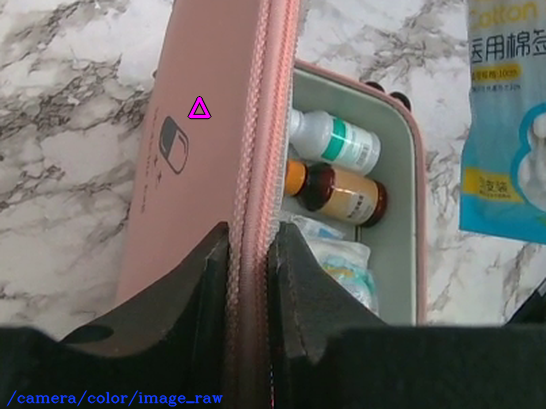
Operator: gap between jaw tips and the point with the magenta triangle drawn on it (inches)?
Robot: about 1.9 in
